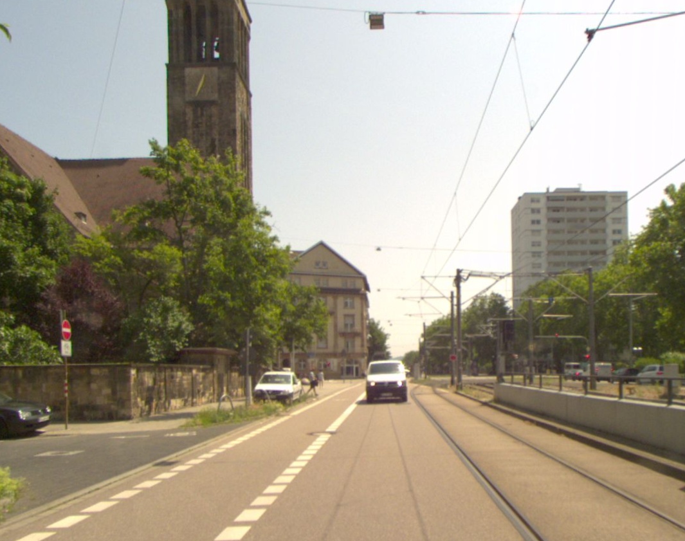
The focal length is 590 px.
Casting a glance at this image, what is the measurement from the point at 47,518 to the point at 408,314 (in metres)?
41.4

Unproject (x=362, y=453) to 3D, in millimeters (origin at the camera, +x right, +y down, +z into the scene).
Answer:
(429, 3660, 11280)

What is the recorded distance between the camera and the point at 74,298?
86.5ft

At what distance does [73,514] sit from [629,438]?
29.0ft

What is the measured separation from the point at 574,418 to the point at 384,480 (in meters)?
6.56

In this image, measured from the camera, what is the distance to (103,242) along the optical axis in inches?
1126

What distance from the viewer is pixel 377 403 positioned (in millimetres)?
26306

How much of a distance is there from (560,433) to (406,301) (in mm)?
25556

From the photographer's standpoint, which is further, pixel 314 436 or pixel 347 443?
pixel 314 436

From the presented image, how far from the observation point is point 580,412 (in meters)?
12.4

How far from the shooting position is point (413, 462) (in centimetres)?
977

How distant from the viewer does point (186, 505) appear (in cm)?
746

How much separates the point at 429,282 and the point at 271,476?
28.1 m

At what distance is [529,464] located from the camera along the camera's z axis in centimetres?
921

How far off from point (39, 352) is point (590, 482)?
63.5ft

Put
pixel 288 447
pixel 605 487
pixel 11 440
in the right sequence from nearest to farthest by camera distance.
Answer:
pixel 605 487 < pixel 288 447 < pixel 11 440

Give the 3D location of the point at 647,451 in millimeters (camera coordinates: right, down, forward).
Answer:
(5082, 2985, 9009)

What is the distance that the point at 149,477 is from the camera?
9705mm

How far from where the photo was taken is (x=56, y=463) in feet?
38.1

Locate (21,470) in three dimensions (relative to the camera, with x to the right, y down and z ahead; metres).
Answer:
(-6.03, 3.81, 11.02)

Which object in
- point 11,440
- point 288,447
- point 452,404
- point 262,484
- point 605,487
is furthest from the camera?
point 452,404

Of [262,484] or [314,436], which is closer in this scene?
[262,484]

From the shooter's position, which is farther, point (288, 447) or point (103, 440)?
point (103, 440)
